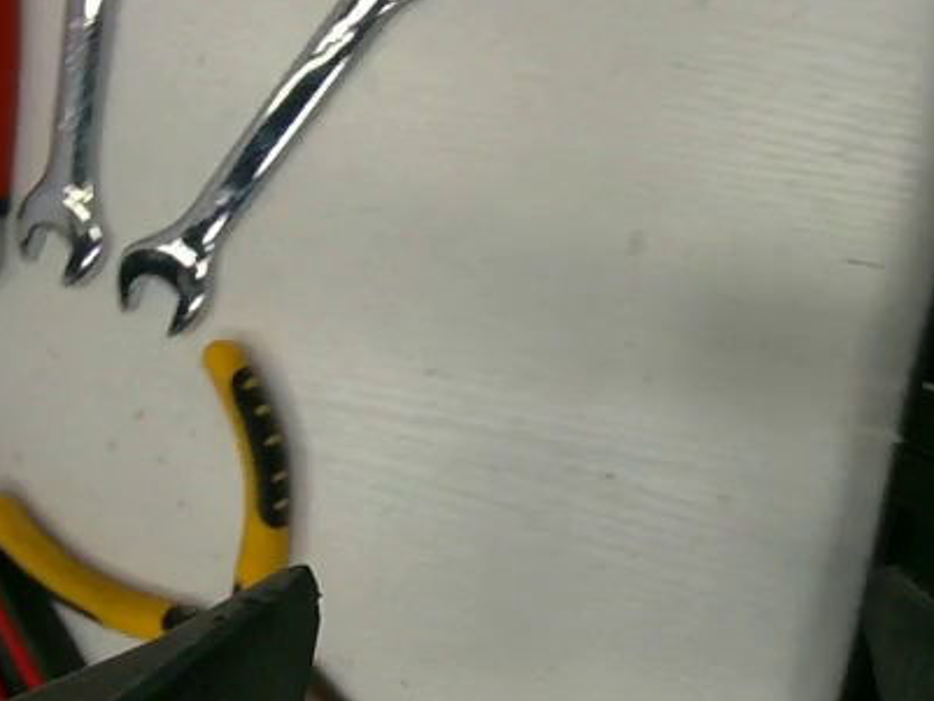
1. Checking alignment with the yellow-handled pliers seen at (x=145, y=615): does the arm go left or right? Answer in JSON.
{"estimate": "left"}
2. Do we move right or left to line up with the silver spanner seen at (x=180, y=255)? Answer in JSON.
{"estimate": "left"}
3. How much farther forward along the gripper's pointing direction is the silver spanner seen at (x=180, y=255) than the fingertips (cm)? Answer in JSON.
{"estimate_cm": 14.7}
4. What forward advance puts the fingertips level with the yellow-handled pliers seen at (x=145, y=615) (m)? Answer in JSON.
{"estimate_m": 0.077}
